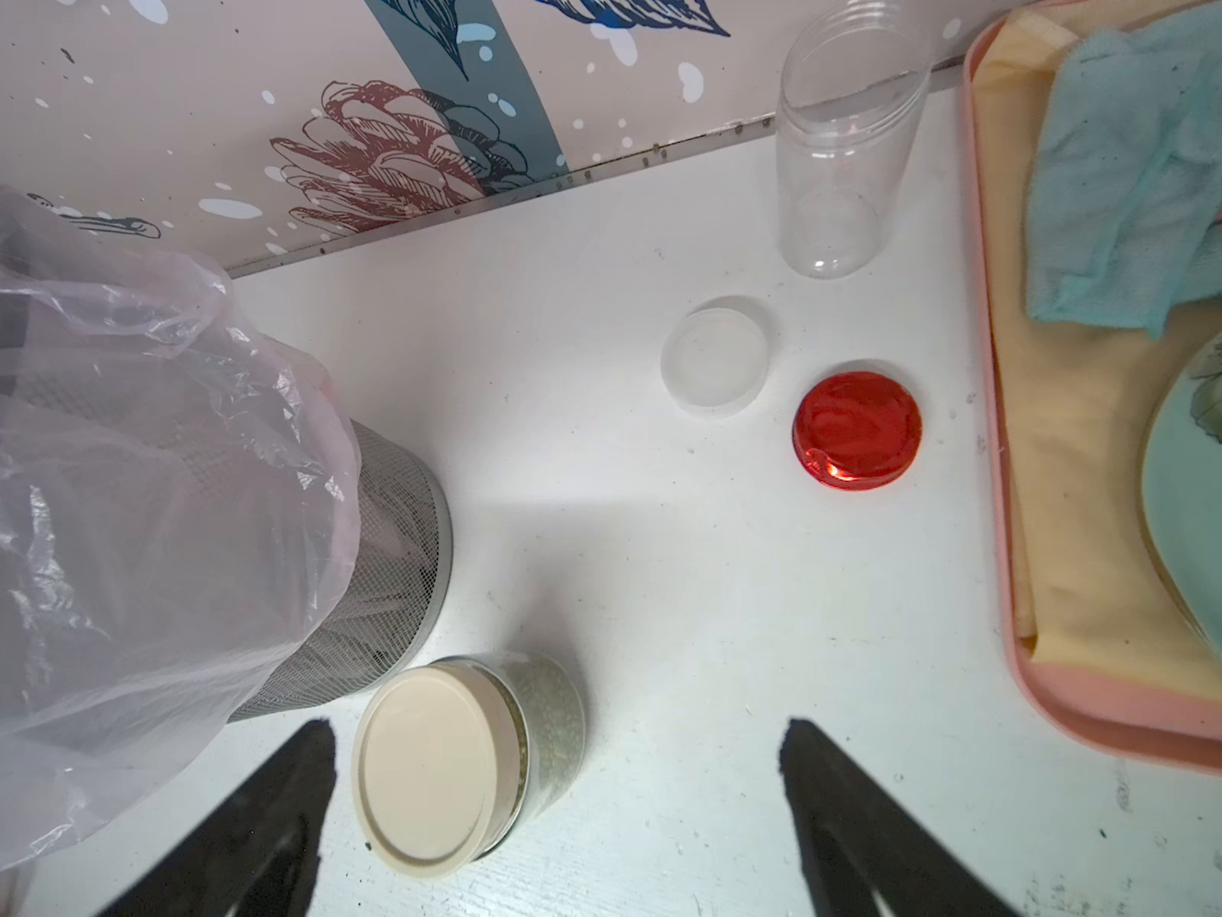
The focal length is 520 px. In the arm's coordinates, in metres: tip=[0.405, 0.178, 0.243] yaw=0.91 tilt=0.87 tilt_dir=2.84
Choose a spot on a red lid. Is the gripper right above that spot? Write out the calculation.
Red lid: pixel (858, 428)
Spot straight below the gripper: (710, 680)
Error right in the image ~ 0.094 m
Error up in the image ~ 0.125 m
Image right, in the arm's axes = (cos(yaw), sin(yaw)) = (cos(0.91), sin(0.91)) = (0.614, 0.790)
Image up, in the arm's axes = (-sin(yaw), cos(yaw)) = (-0.790, 0.614)
Move = error right * image right + error up * image up = 0.094 * (0.614, 0.790) + 0.125 * (-0.790, 0.614) = (-0.041, 0.151) m
New position = tip + move = (0.405, 0.178) + (-0.041, 0.151) = (0.364, 0.329) m
Distance to move = sqrt((-0.041)**2 + 0.151**2) = 0.156 m
Lined up (within 0.02 m)? 0.156 >= 0.02, so no
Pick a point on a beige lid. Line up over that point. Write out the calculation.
Beige lid: pixel (452, 771)
Spot straight below the gripper: (710, 680)
Error right in the image ~ -0.099 m
Error up in the image ~ -0.033 m
Image right, in the arm's axes = (cos(yaw), sin(yaw)) = (cos(0.91), sin(0.91)) = (0.614, 0.790)
Image up, in the arm's axes = (-sin(yaw), cos(yaw)) = (-0.790, 0.614)
Move = error right * image right + error up * image up = -0.099 * (0.614, 0.790) + (-0.033) * (-0.790, 0.614) = (-0.035, -0.098) m
New position = tip + move = (0.405, 0.178) + (-0.035, -0.098) = (0.370, 0.080) m
Distance to move = sqrt((-0.035)**2 + (-0.098)**2) = 0.104 m
Lined up before the move (within 0.02 m)? 0.104 >= 0.02, so no
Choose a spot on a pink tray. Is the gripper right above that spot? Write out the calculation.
Pink tray: pixel (984, 239)
Spot straight below the gripper: (710, 680)
Error right in the image ~ 0.173 m
Error up in the image ~ 0.221 m
Image right, in the arm's axes = (cos(yaw), sin(yaw)) = (cos(0.91), sin(0.91)) = (0.614, 0.790)
Image up, in the arm's axes = (-sin(yaw), cos(yaw)) = (-0.790, 0.614)
Move = error right * image right + error up * image up = 0.173 * (0.614, 0.790) + 0.221 * (-0.790, 0.614) = (-0.068, 0.272) m
New position = tip + move = (0.405, 0.178) + (-0.068, 0.272) = (0.337, 0.450) m
Distance to move = sqrt((-0.068)**2 + 0.272**2) = 0.280 m
Lined up (within 0.02 m)? 0.280 >= 0.02, so no
